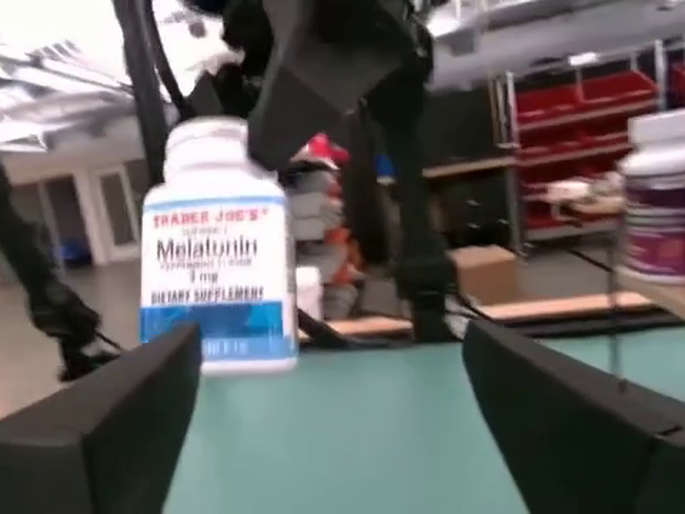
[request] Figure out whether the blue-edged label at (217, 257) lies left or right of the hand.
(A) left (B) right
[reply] (A)
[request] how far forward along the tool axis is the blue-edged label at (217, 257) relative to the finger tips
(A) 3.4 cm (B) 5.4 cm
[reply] (A)
